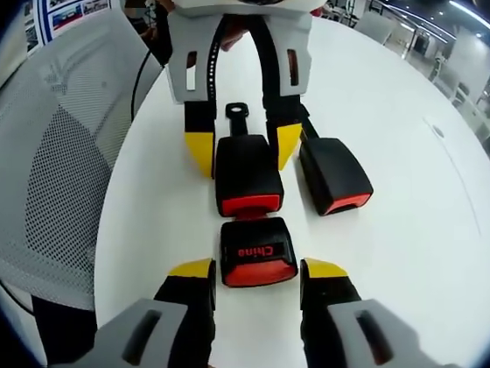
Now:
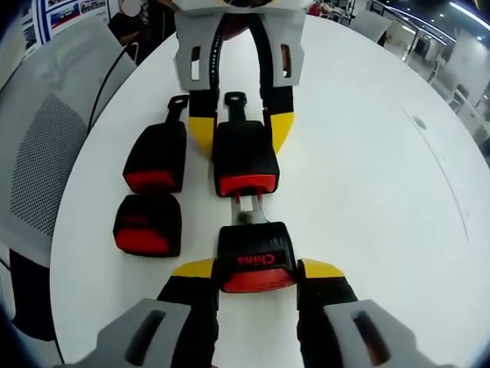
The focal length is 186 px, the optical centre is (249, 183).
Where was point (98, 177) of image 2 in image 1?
[155, 196]
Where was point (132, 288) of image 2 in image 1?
[237, 324]
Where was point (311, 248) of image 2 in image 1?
[388, 253]
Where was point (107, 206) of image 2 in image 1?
[180, 233]
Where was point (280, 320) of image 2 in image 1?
hidden
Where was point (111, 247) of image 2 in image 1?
hidden
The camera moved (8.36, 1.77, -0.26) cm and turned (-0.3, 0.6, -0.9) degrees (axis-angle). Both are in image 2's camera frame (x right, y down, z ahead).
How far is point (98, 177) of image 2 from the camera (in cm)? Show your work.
Same point in image 1: (155, 196)
Lens distortion: too large to triangulate
Estimated depth ≈ 16.5 cm
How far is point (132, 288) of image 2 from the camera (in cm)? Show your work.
Same point in image 1: (237, 324)
Lens distortion: too large to triangulate
Estimated depth ≈ 11.1 cm
